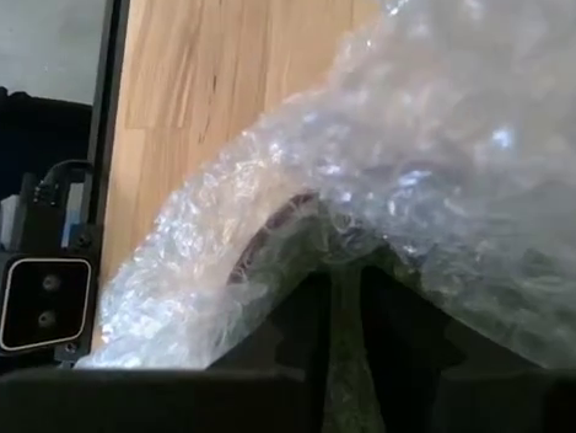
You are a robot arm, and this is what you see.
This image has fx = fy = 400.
Operator: How much greater is the camera distance to pixel [26, 112] than to pixel [203, 124] (inches)? Return JSON.
Robot: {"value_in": 13.6}
Operator: Which is farther out, pixel [14, 73] or pixel [112, 238]? Return JSON.
Robot: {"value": "pixel [14, 73]"}
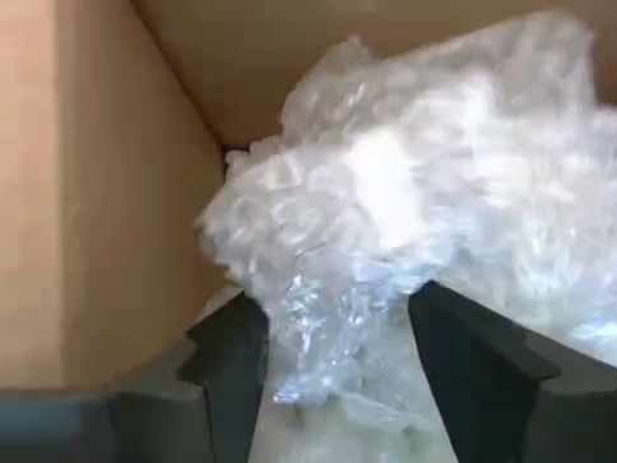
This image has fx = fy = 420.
Operator: Which is farther out, pixel [206, 362] or pixel [405, 181]? Return JSON.
Robot: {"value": "pixel [405, 181]"}
